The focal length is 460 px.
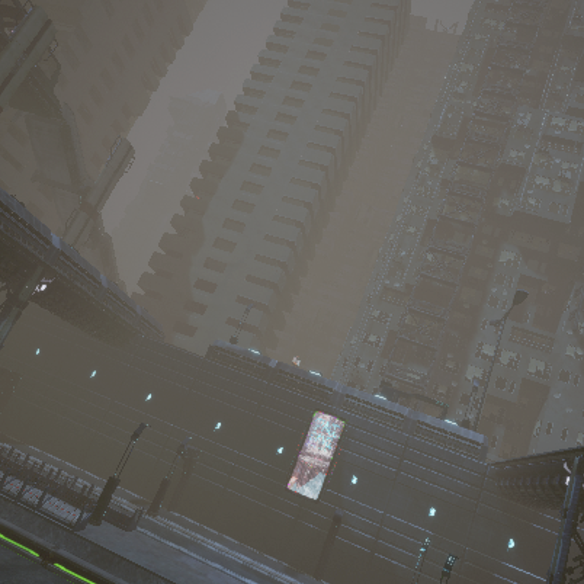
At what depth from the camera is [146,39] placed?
229 feet

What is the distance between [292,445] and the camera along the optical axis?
36046mm

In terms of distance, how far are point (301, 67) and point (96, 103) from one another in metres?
29.5

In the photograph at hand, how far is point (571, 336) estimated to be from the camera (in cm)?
5047

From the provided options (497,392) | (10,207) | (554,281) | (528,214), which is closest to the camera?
(10,207)

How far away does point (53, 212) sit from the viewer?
6042 cm

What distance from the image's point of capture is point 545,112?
2297 inches

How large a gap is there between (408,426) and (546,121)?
147 ft

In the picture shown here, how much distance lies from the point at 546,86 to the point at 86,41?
197 feet

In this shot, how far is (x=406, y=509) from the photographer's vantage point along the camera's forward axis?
33.2 m

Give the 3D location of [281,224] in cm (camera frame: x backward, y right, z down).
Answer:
(-6059, -132, -839)

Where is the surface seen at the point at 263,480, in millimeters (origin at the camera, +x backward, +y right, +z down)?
(-35061, -2158, 14694)

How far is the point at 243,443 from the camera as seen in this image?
3676 centimetres

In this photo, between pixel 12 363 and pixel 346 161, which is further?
pixel 346 161

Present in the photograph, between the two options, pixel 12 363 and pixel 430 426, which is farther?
pixel 12 363

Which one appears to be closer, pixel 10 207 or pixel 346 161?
pixel 10 207

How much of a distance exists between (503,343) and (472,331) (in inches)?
136

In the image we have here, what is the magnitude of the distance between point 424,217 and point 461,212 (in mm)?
4325

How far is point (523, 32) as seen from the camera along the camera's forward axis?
67.3 meters

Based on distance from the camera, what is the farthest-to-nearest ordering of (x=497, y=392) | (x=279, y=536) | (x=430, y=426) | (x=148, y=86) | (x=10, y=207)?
(x=148, y=86)
(x=497, y=392)
(x=430, y=426)
(x=279, y=536)
(x=10, y=207)

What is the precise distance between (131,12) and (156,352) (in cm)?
5054

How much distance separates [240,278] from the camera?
191 feet

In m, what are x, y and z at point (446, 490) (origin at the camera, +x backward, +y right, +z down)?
(-33.26, 11.49, 14.80)
